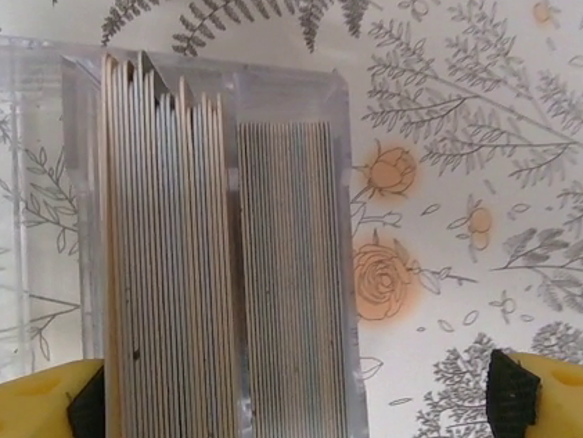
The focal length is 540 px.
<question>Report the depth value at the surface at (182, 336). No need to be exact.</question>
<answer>The depth of the surface at (182, 336) is 0.09 meters.</answer>
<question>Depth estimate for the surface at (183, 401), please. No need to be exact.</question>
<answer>The camera is separated from the surface at (183, 401) by 0.09 meters.</answer>
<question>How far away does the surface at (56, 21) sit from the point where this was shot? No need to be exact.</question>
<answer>The surface at (56, 21) lies at roughly 0.15 meters from the camera.</answer>
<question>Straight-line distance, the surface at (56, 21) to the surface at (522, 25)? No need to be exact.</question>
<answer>The surface at (522, 25) lies at a distance from the surface at (56, 21) of about 0.18 meters.</answer>
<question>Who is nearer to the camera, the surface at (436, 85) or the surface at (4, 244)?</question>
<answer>From the camera's viewpoint, the closer of the surface at (436, 85) and the surface at (4, 244) is the surface at (4, 244).</answer>
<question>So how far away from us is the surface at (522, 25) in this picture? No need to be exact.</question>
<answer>From the lens, the surface at (522, 25) is about 0.22 meters away.</answer>
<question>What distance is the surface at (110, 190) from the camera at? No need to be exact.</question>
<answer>The surface at (110, 190) is at a depth of 0.09 meters.</answer>
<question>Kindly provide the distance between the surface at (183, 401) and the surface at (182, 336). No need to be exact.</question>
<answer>The distance from the surface at (183, 401) to the surface at (182, 336) is 0.01 meters.</answer>
